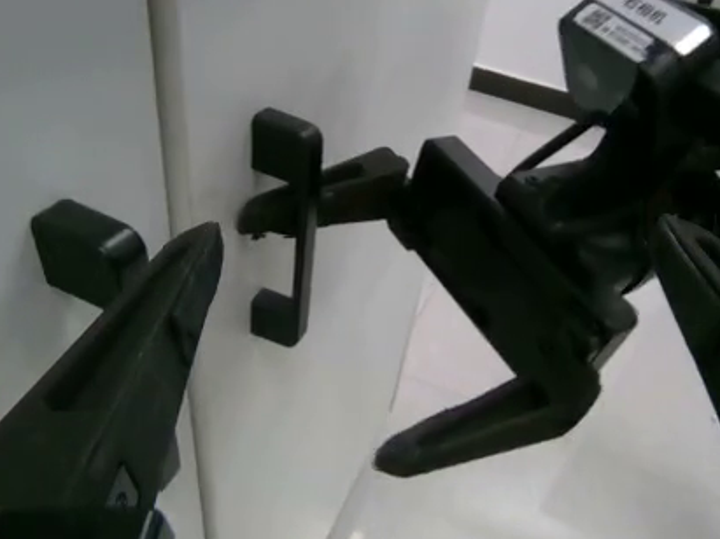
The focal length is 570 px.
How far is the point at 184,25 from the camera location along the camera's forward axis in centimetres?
16.2

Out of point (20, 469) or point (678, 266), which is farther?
point (678, 266)

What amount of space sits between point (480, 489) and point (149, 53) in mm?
810

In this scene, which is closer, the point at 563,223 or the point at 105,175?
the point at 105,175

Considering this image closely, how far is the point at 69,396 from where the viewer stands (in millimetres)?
85

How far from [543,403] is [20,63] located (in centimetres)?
20.0

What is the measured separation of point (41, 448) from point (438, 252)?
191mm

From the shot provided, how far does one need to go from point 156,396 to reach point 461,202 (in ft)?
0.55

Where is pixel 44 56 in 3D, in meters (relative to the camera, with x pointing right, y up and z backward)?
(-0.073, 0.049, -0.136)

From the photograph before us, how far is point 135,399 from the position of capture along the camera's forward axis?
87 millimetres

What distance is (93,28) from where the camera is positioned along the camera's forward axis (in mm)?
145

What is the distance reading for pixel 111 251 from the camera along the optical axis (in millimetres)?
138

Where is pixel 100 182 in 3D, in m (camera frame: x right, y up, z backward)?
(-0.073, 0.025, -0.165)

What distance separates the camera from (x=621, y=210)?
0.694ft

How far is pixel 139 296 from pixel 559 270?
0.16m

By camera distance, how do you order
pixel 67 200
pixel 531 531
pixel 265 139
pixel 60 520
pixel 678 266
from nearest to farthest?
1. pixel 60 520
2. pixel 678 266
3. pixel 67 200
4. pixel 265 139
5. pixel 531 531

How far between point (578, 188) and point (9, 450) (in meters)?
0.20

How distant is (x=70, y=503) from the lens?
69 mm

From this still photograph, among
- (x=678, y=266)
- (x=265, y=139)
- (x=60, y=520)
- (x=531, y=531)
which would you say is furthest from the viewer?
(x=531, y=531)

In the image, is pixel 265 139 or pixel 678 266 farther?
pixel 265 139

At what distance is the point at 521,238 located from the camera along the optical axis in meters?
0.22

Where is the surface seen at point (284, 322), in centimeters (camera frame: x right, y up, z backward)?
(-3.3, -2.3, -24.9)

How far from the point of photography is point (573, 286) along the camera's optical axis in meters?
0.21
